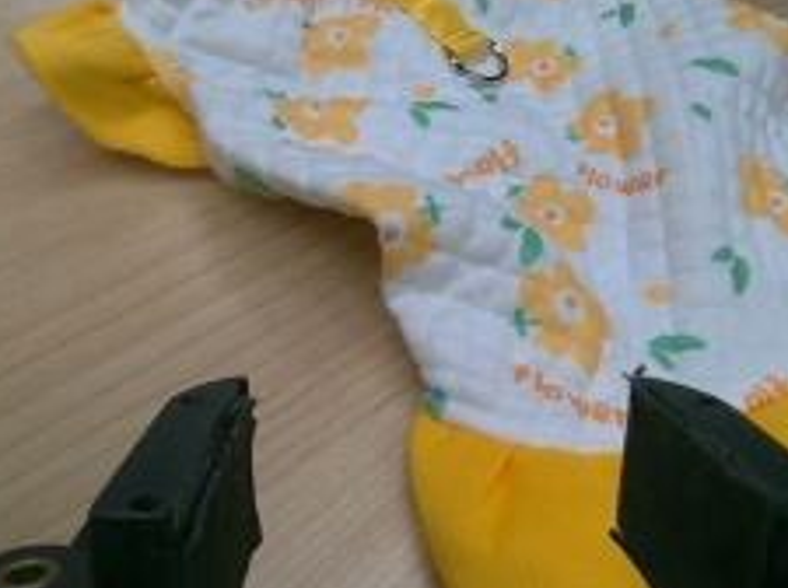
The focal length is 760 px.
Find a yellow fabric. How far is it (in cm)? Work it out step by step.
Pixel: (78, 50)
Opposite edges: (54, 14), (160, 162)
Size in pixels = √((160 - 54)² + (162 - 14)²) = 182 px
Actual size ≈ 5.4 cm
Depth = focal length · actual size / size in pixels = 760 · 5.4 / 182 = 22.5 cm
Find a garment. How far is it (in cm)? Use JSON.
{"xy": [635, 225], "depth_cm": 21.4}
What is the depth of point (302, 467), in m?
0.178
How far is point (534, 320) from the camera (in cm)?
18.7
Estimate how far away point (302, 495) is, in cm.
17.4
